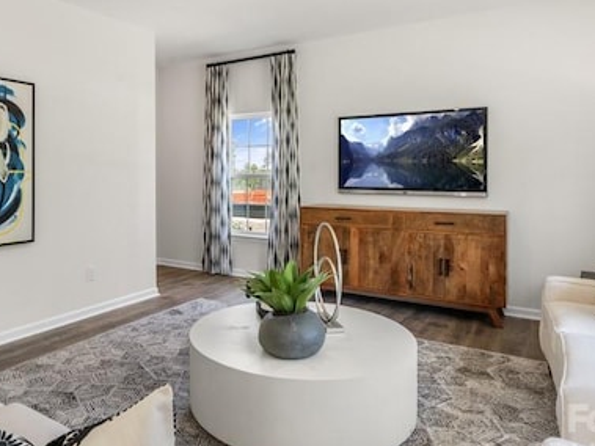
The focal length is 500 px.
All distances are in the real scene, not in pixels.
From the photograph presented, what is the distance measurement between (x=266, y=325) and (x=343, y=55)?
3646mm

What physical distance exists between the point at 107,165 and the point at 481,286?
10.5 ft

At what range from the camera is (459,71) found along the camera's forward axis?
462 cm

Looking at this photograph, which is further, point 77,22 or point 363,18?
point 363,18

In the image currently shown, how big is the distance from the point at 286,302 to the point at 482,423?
45.1 inches

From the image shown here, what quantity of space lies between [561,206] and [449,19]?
6.01 ft

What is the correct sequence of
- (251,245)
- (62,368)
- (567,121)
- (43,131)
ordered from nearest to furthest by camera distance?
(62,368) < (43,131) < (567,121) < (251,245)

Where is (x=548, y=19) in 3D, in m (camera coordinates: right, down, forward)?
(1.96, -1.62, 4.29)

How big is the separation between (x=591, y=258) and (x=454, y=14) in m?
2.28

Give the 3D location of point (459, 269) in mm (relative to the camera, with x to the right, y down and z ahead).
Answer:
(1269, 369, 4277)

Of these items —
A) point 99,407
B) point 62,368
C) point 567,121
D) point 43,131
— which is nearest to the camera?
point 99,407

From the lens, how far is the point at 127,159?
4.35 metres

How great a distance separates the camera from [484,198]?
4618 millimetres

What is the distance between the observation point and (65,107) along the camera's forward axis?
12.2 ft

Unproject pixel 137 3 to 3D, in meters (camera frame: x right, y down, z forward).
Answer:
(-1.27, -1.73, 3.81)

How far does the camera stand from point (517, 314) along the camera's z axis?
15.0 feet

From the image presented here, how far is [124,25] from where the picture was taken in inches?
166

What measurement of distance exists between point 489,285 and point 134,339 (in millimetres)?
2741

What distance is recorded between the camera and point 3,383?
8.64 feet

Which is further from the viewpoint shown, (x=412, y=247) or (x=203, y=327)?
(x=412, y=247)

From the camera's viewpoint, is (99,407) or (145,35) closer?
(99,407)

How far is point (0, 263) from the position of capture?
3.32 metres

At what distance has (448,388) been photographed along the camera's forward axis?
2885 mm
